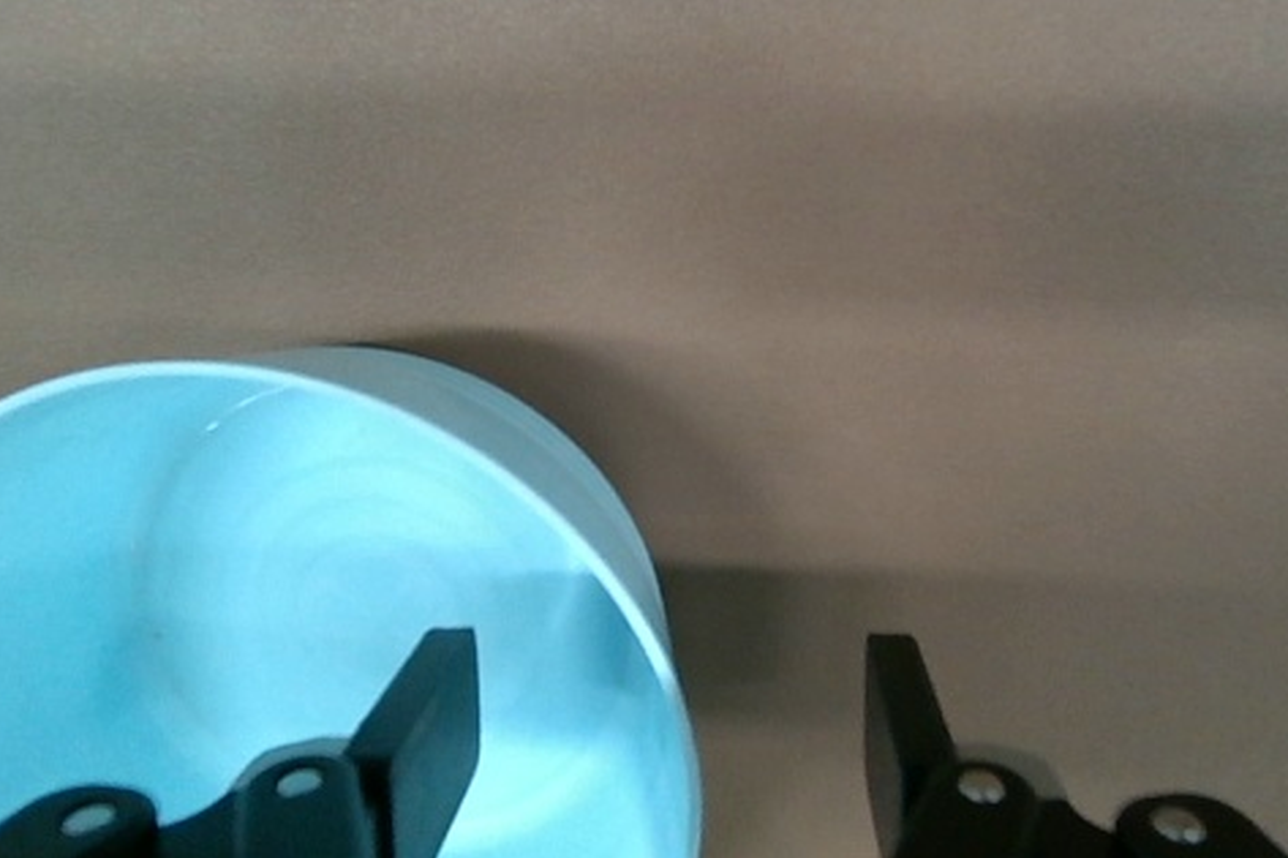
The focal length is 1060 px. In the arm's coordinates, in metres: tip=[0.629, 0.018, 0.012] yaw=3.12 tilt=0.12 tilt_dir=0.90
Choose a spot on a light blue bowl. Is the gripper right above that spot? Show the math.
Light blue bowl: at (151, 576)
Where the gripper would land: (678, 684)
Error right in the picture ≈ -0.089 m
Error up in the picture ≈ 0.012 m
Picture right, in the arm's axes = (cos(yaw), sin(yaw)) = (cos(3.12), sin(3.12)) = (-1.000, 0.022)
Picture up, in the arm's axes = (-sin(yaw), cos(yaw)) = (-0.022, -1.000)
Move = error right × picture right + error up × picture up = -0.089 × (-1.000, 0.022) + 0.012 × (-0.022, -1.000) = (0.089, -0.014) m
Goal = tip + move = (0.629, 0.018) + (0.089, -0.014) = (0.718, 0.004) m
Length of the move = √(0.089² + (-0.014)²) = 0.090 m
Lined up (within 0.02 m)? 0.090 ≥ 0.02, so no
